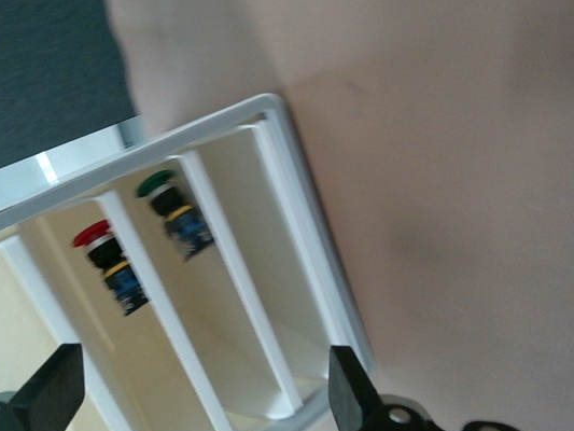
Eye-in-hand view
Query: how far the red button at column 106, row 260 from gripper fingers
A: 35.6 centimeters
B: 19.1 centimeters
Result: B: 19.1 centimeters
